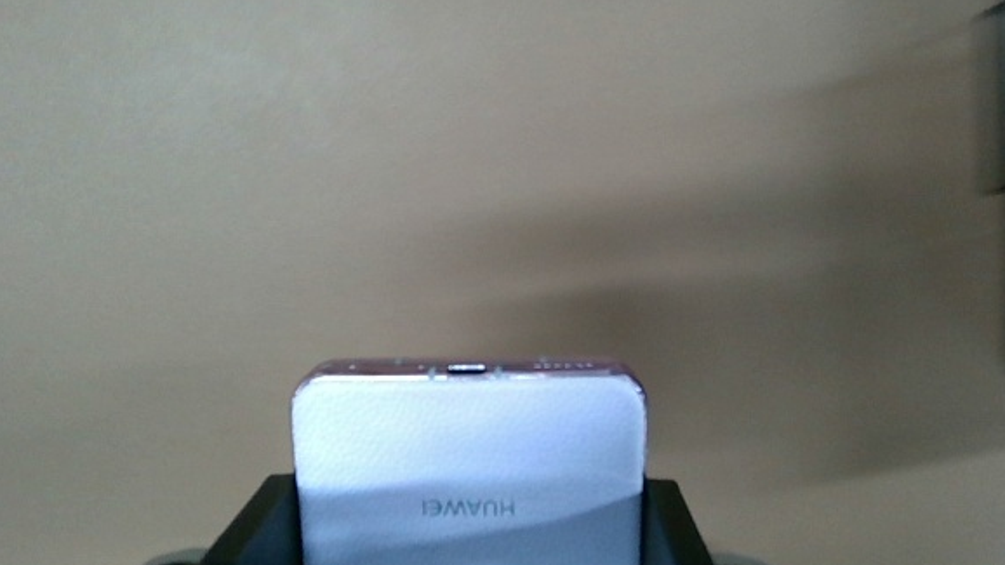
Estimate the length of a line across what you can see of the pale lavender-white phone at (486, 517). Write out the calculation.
Actual span ≈ 7.5 cm
Endpoints: (301, 517), (638, 517)
Span in pixels = 638 − 301 = 337 px
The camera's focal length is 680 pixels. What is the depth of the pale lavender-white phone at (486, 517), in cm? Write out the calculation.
Distance from the camera = focal length × actual span ÷ span in pixels = 680 × 7.5 ÷ 337 = 15.1 cm
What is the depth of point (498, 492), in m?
0.15
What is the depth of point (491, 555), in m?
0.15
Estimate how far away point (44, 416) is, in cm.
33.0
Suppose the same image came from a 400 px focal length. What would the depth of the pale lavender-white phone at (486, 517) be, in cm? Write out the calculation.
Distance from the camera = focal length × actual span ÷ span in pixels = 400 × 7.5 ÷ 337 = 8.9 cm
